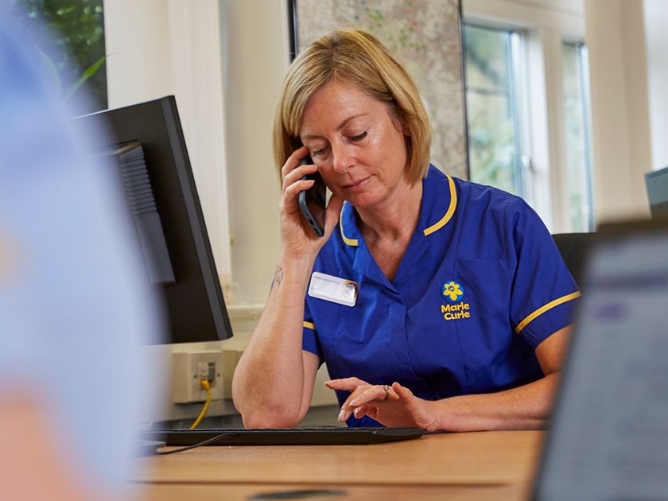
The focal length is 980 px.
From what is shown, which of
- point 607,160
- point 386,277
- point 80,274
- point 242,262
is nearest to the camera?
point 80,274

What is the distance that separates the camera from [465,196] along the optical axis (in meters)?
1.77

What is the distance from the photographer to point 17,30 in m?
0.31

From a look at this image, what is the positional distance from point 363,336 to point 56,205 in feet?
4.70

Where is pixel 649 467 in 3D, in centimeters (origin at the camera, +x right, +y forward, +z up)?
(14, 44, -10)

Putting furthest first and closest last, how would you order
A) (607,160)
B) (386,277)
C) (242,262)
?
(607,160) → (242,262) → (386,277)

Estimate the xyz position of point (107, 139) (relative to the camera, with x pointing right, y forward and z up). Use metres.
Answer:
(-0.31, 1.34, 0.15)

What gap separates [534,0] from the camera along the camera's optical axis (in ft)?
12.8

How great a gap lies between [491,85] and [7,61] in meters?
3.77

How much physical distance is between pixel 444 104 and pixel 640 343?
278cm

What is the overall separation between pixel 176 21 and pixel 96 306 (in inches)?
91.6

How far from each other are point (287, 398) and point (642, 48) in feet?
9.01

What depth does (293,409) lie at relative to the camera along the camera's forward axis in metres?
1.75

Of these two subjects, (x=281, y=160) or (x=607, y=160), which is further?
(x=607, y=160)

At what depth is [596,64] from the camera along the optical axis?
3.86 m

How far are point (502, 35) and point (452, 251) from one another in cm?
247

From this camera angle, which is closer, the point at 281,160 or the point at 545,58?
the point at 281,160

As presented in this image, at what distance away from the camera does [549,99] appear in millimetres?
3987

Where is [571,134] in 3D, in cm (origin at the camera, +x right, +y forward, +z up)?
(101, 415, 49)

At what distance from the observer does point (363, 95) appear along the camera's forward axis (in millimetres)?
1788

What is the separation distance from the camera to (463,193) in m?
1.78

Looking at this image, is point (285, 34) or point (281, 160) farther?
point (285, 34)

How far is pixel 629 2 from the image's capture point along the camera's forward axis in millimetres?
3934
